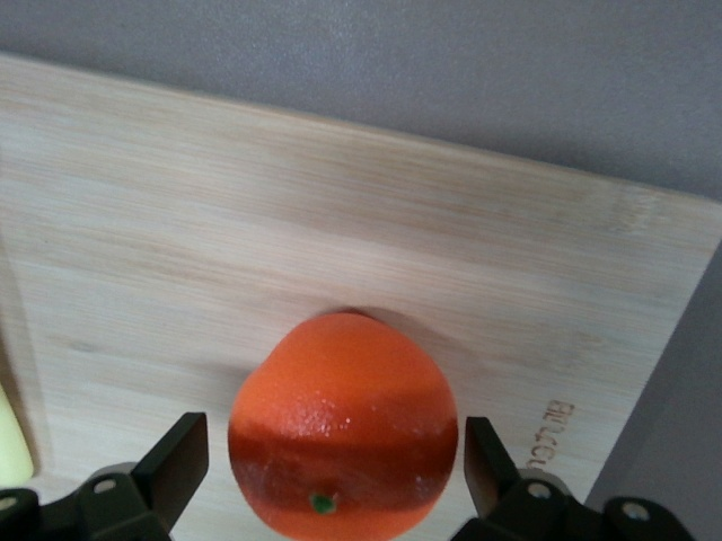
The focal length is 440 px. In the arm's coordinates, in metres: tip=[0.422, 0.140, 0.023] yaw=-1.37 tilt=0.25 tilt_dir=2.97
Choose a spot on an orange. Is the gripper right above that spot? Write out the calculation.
Orange: at (342, 424)
Spot straight below the gripper: (337, 440)
Gap right in the picture: about 0.008 m
Gap up in the picture: about 0.033 m
Picture right, in the arm's axes = (cos(yaw), sin(yaw)) = (cos(-1.37), sin(-1.37)) = (0.199, -0.980)
Picture up, in the arm's axes = (-sin(yaw), cos(yaw)) = (0.980, 0.199)
Move = gap right * picture right + gap up * picture up = 0.008 * (0.199, -0.980) + 0.033 * (0.980, 0.199) = (0.034, -0.001) m
New position = tip + move = (0.422, 0.140) + (0.034, -0.001) = (0.456, 0.139) m
Length of the move = sqrt(0.034^2 + (-0.001)^2) = 0.034 m
Lined up (within 0.02 m)? 0.034 >= 0.02, so no
